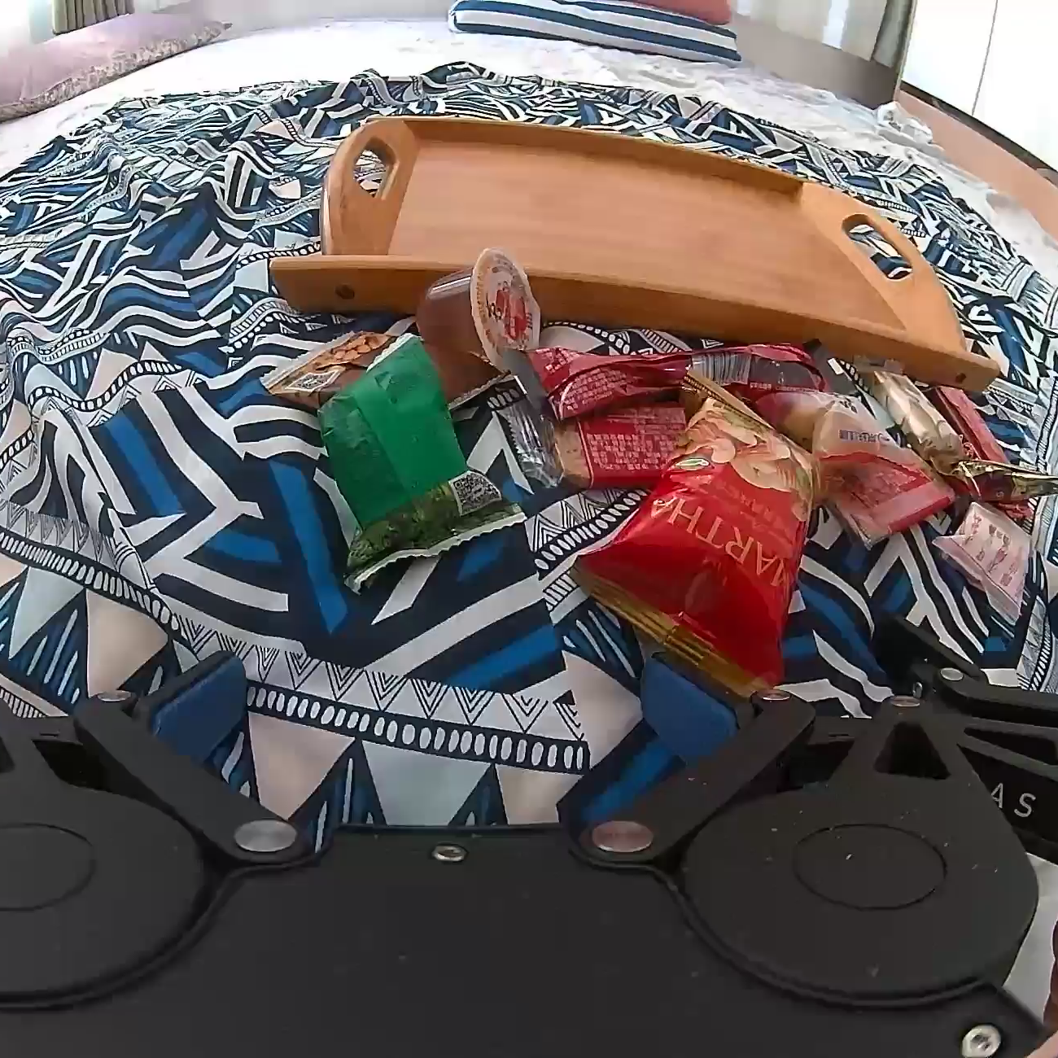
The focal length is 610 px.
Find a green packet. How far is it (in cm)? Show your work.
Location: (403, 475)
Opposite edges: (363, 376), (436, 554)
Span in pixels = √((436 - 363)² + (554 - 376)²) = 192 px
True span ≈ 5.4 cm
Depth = focal length × true span / span in pixels = 610 × 5.4 / 192 = 17.2 cm
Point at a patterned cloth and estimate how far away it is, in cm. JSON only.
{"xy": [59, 490], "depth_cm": 16.4}
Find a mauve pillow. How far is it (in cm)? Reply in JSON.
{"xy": [32, 79], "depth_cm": 78.3}
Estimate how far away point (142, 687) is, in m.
0.137
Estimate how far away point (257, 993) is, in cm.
3.7
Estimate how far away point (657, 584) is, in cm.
14.9
